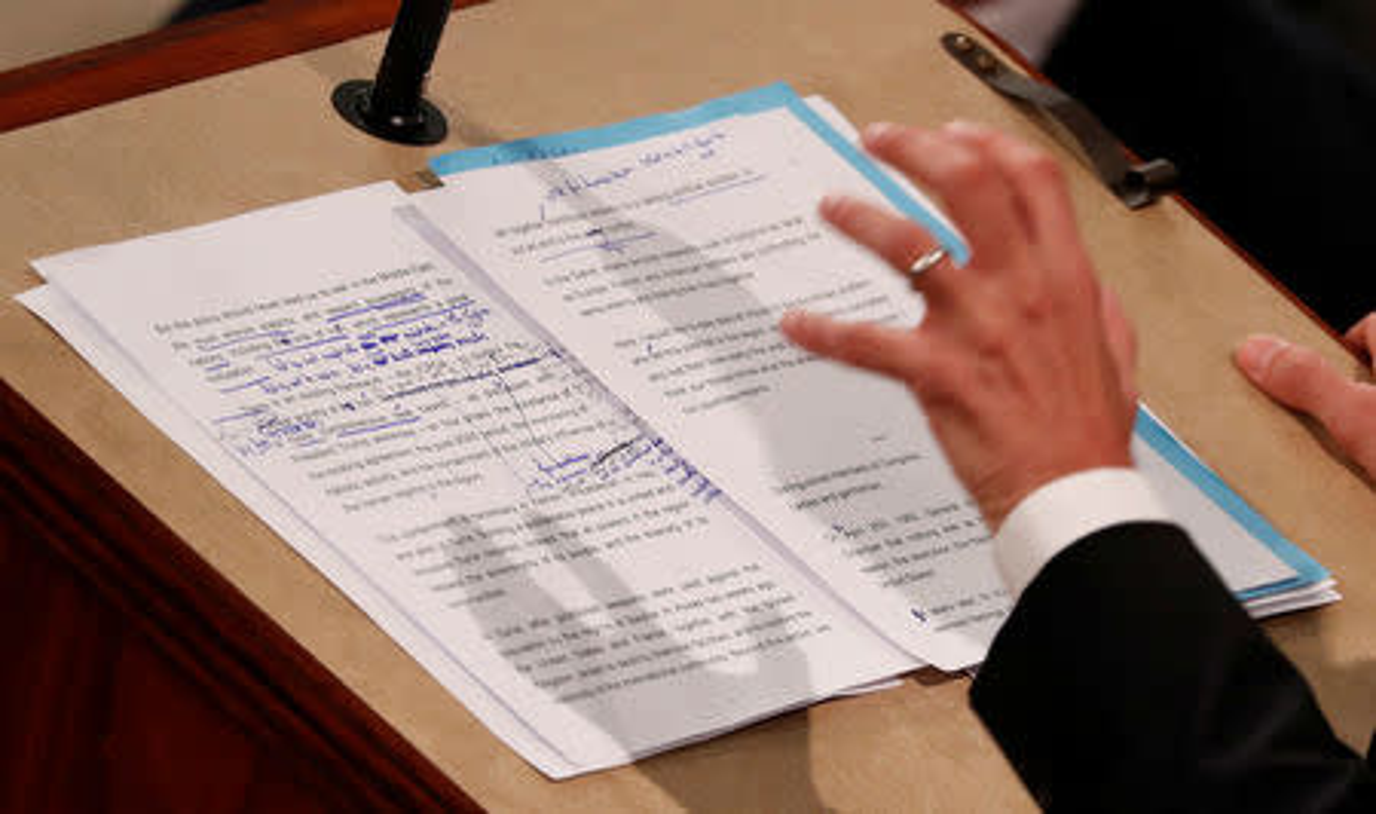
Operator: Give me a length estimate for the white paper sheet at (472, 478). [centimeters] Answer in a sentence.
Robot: The true length of the white paper sheet at (472, 478), not its pixel size, is 29.0 centimetres.
